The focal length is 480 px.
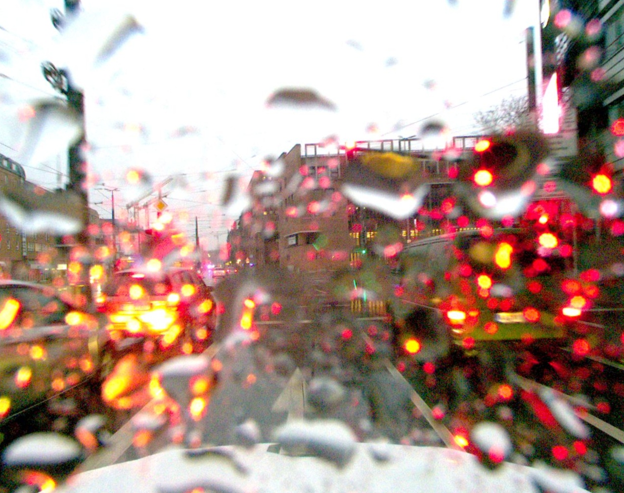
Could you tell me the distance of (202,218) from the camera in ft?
63.6

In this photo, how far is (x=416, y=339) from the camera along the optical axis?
631cm

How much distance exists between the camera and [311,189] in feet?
249

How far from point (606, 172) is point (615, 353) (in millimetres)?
7350

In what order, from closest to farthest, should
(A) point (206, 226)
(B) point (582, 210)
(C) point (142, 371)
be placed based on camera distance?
(C) point (142, 371) < (A) point (206, 226) < (B) point (582, 210)

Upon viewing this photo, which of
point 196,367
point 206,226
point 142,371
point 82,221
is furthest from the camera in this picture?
point 206,226

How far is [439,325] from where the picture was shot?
247 inches

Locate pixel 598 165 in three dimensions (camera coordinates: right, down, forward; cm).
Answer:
(1193, -330, 2041)

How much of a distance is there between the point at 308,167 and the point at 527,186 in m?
57.7

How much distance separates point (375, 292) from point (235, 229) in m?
13.9

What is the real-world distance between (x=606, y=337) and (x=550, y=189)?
6521 millimetres

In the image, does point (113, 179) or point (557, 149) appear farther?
point (557, 149)

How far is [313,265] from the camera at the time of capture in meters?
75.4

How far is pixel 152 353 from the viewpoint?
8.20 metres

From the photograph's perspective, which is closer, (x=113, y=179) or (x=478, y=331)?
(x=478, y=331)

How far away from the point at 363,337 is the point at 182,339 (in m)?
3.49

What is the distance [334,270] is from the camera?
247 feet

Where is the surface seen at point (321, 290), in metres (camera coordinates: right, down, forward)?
(1.44, 6.80, 75.35)

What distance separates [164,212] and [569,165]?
1712 cm

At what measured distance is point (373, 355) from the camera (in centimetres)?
753

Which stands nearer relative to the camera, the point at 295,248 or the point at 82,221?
the point at 82,221

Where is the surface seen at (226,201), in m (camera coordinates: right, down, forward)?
(-3.49, -1.78, 19.45)

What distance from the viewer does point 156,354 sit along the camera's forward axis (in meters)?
8.19
